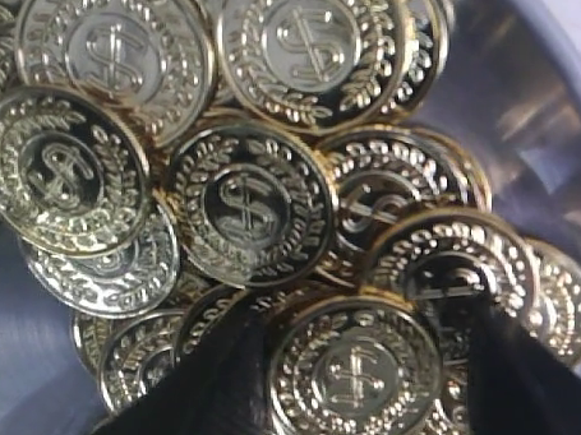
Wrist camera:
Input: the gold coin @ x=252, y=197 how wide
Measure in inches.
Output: 1.2
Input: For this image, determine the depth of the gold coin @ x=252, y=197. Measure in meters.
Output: 0.115
